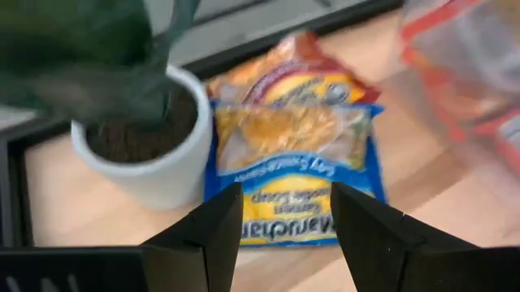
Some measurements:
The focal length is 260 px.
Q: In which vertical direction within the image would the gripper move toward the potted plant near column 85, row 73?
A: up
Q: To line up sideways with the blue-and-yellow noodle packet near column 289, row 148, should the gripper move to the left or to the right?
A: right
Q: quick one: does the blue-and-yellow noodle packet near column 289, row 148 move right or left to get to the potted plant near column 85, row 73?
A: left
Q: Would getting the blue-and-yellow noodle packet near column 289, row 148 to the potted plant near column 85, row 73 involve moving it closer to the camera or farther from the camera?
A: closer
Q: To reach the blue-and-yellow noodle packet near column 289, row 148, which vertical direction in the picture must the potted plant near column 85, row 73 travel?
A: down
